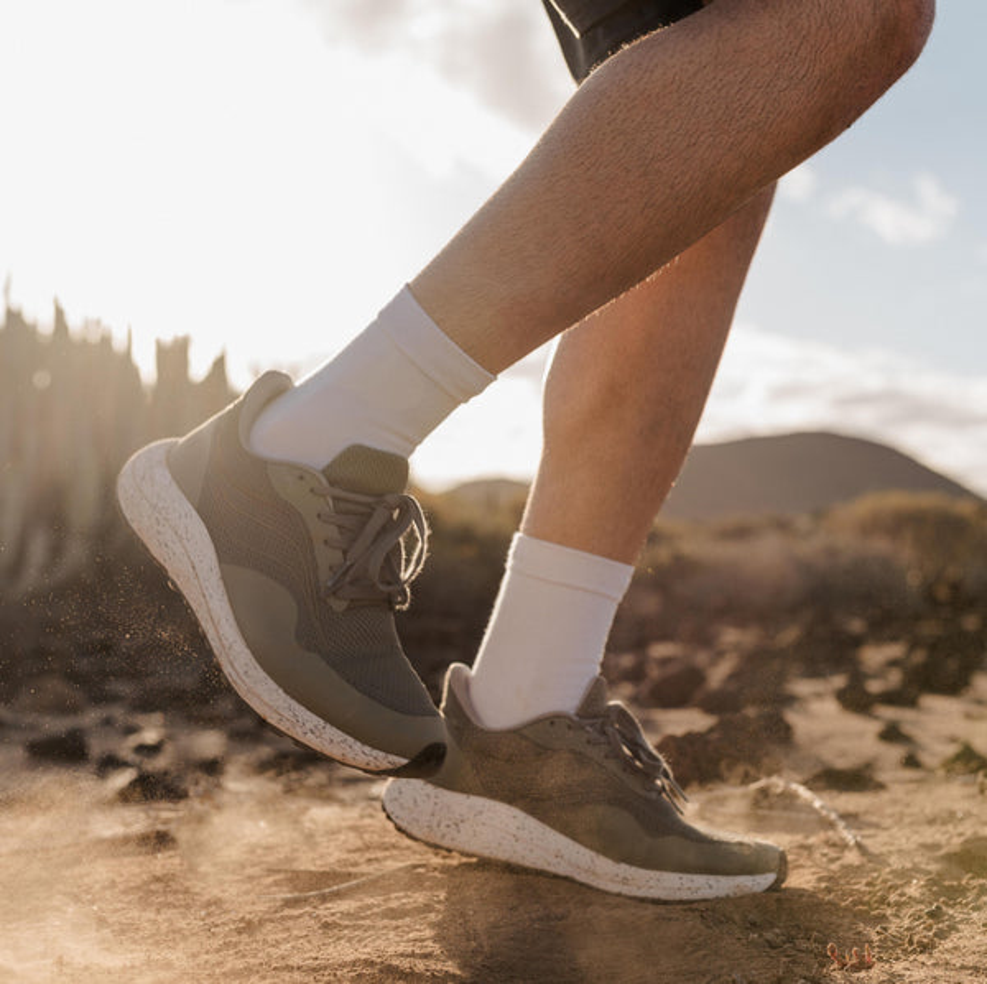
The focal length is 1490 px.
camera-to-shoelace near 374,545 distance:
104 cm
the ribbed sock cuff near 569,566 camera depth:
116 cm
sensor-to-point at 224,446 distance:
105 cm
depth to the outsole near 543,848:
114 cm
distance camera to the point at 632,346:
117 cm
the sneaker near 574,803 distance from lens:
114 cm
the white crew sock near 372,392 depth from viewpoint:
102 cm
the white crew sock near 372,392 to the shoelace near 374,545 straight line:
11 cm
